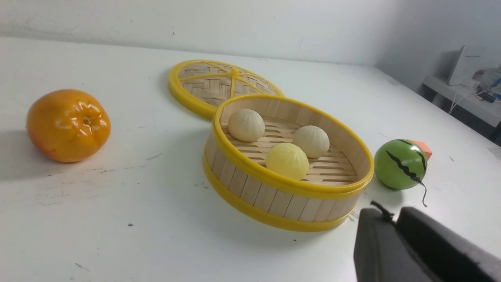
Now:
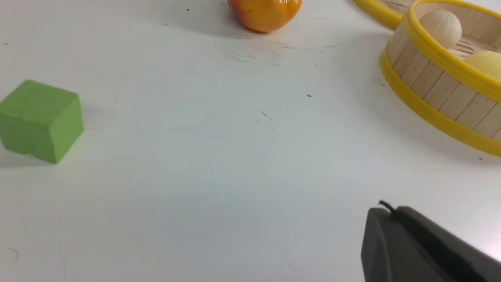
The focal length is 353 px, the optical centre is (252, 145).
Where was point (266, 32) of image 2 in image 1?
[79, 161]
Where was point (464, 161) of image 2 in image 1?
[281, 249]
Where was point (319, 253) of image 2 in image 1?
out of view
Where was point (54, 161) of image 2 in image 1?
out of view
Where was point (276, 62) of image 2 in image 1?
[93, 194]
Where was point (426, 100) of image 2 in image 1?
[242, 198]
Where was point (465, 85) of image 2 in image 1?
[266, 184]
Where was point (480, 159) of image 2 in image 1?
[294, 241]
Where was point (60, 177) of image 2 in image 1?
out of view
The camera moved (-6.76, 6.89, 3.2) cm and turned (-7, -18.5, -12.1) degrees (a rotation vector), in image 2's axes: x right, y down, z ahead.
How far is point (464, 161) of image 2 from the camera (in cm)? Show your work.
Match in image 1: (281, 249)
Lens distortion: small
Corrected for the turn = (281, 249) rotated by (7, 18.5, 12.1) degrees = (380, 225)
Parallax in x = 380 - 464 = -84 px
Pixels from centre = 380 - 252 = 128 px
Depth = (focal length * move right - pixels from centre * move ahead) / parallax = (353 * (-6.76) - 128 * 3.2) / (-84) = (-2386.28 - 409.6) / (-84) = -2795.88 / (-84) = 33.3 cm
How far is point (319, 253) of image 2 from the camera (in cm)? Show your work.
Match in image 1: out of view, so can't triangulate
Depth: about 23.2 cm
